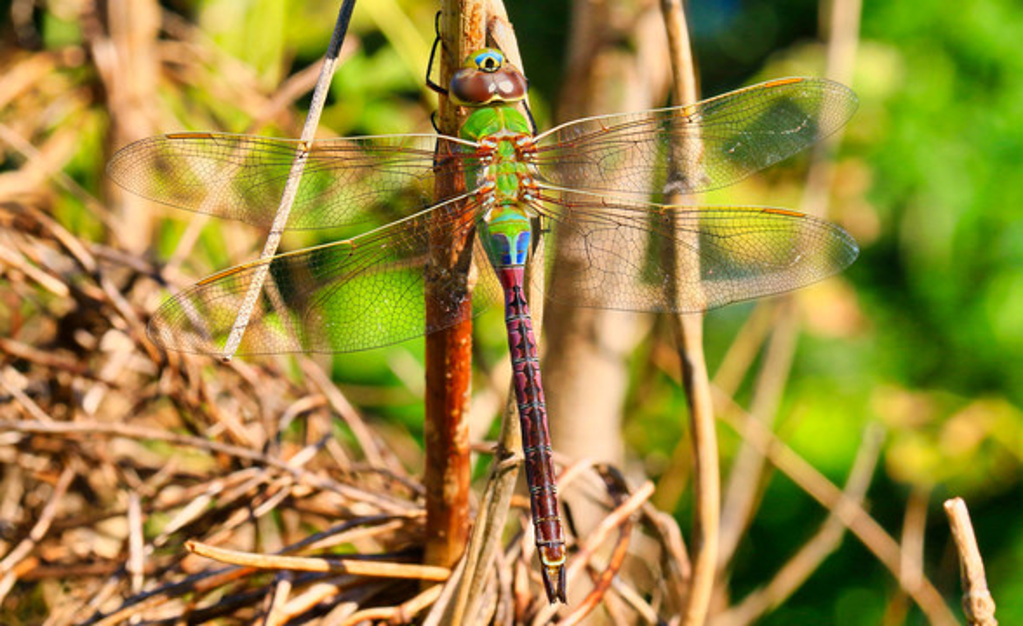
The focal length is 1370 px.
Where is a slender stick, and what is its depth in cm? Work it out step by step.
Location: (320, 564)
Edges: (185, 546), (449, 574)
Span in pixels = sqrt((449 - 185)^2 + (574 - 546)^2) = 265 px
Real span: about 3.2 cm
Distance from the camera = focal length * real span / span in pixels = 1370 * 3.2 / 265 = 16.5 cm
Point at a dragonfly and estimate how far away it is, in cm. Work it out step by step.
Location: (500, 221)
Edges: (113, 179), (839, 226)
Span in pixels = sqrt((839 - 113)^2 + (226 - 179)^2) = 728 px
Real span: about 10.6 cm
Distance from the camera = focal length * real span / span in pixels = 1370 * 10.6 / 728 = 19.9 cm
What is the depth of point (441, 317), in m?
0.16
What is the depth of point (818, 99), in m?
0.20
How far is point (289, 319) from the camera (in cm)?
19.2
